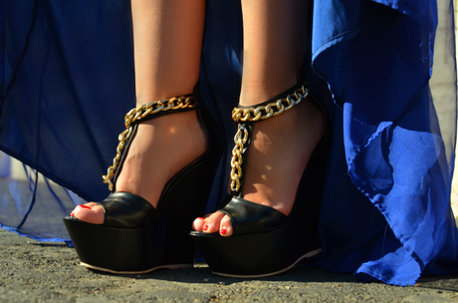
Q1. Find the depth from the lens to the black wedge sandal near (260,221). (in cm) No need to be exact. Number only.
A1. 66

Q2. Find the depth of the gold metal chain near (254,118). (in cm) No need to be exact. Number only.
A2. 70

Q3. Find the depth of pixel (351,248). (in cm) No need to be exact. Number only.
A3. 75

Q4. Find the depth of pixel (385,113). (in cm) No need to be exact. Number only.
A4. 67

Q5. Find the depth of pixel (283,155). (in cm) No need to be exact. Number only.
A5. 71

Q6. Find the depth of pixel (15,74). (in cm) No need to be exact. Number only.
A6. 89

